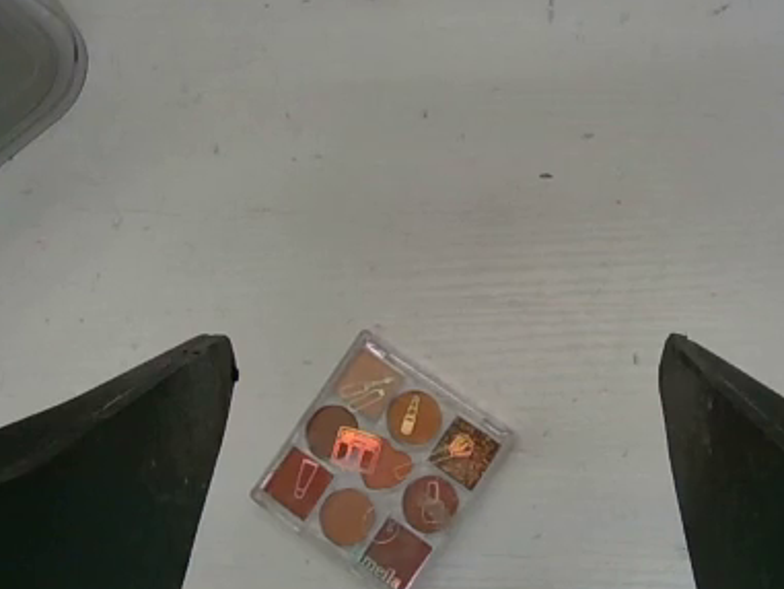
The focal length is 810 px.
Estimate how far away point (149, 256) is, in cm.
30.6
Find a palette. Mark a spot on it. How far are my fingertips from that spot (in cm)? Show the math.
Where the fingertips would meet: at (443, 359), depth: about 14.9 cm
Palette: at (387, 458), depth: about 28.2 cm
Ahead = object depth - fingertip depth = 28.2 - 14.9 = 13.3 cm
Right of the fingertips: about -2.5 cm
Down from the fingertips: about 4.9 cm
Distance = sqrt(ahead^2 + right^2 + down^2) = sqrt(13.3^2 + (-2.5)^2 + 4.9^2) = 14.4 cm
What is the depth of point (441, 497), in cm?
27.7
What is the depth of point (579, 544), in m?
0.275
